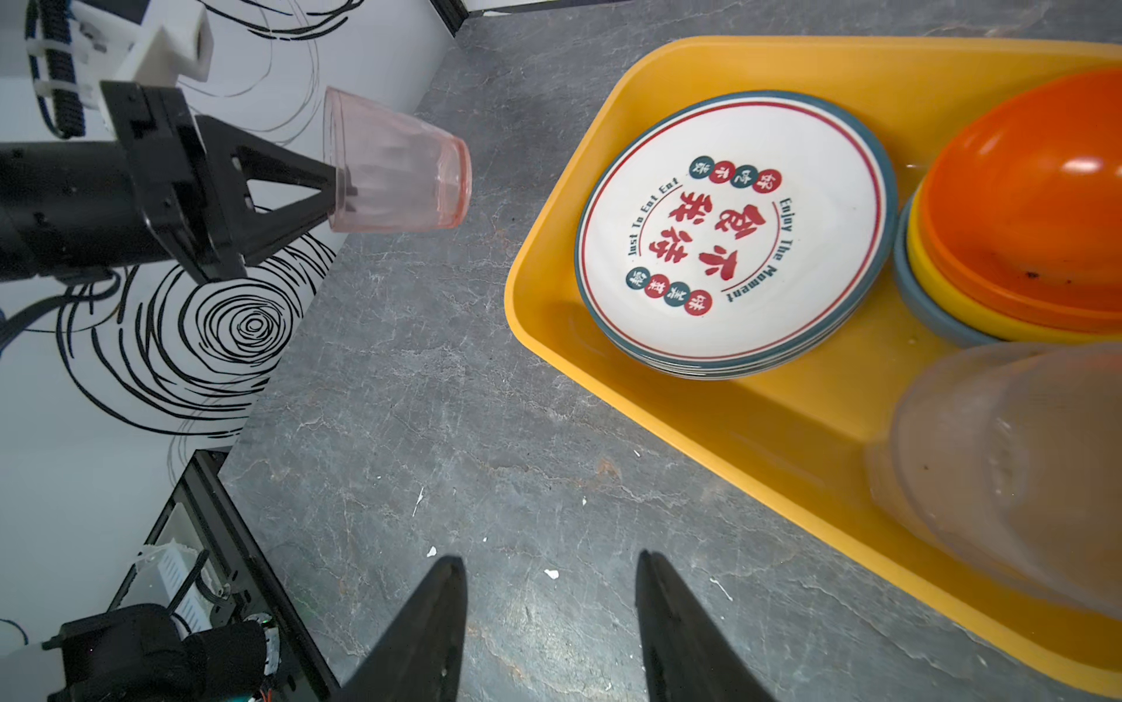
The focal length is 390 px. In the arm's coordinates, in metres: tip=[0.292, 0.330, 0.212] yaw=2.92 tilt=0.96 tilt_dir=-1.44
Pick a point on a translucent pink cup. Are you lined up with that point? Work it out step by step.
Translucent pink cup: at (403, 164)
Going straight down, the gripper lands at: (678, 544)
Error right in the picture ≈ -0.113 m
Error up in the picture ≈ 0.205 m
Picture right, in the arm's axes = (cos(yaw), sin(yaw)) = (cos(2.92), sin(2.92)) = (-0.976, 0.220)
Picture up, in the arm's axes = (-sin(yaw), cos(yaw)) = (-0.220, -0.976)
Move = error right × picture right + error up × picture up = -0.113 × (-0.976, 0.220) + 0.205 × (-0.220, -0.976) = (0.065, -0.225) m
Target = tip + move = (0.292, 0.330) + (0.065, -0.225) = (0.357, 0.105) m
Length of the move = √(0.065² + (-0.225)²) = 0.234 m
Lined up (within 0.02 m)? 0.234 ≥ 0.02, so no
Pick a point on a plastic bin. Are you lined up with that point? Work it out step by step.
Plastic bin: at (781, 430)
Going straight down, the gripper lands at: (678, 544)
Error right in the picture ≈ 0.073 m
Error up in the picture ≈ 0.063 m
Picture right, in the arm's axes = (cos(yaw), sin(yaw)) = (cos(2.92), sin(2.92)) = (-0.976, 0.220)
Picture up, in the arm's axes = (-sin(yaw), cos(yaw)) = (-0.220, -0.976)
Move = error right × picture right + error up × picture up = 0.073 × (-0.976, 0.220) + 0.063 × (-0.220, -0.976) = (-0.085, -0.045) m
Target = tip + move = (0.292, 0.330) + (-0.085, -0.045) = (0.207, 0.285) m
Length of the move = √((-0.085)² + (-0.045)²) = 0.096 m
Lined up (within 0.02 m)? 0.096 ≥ 0.02, so no
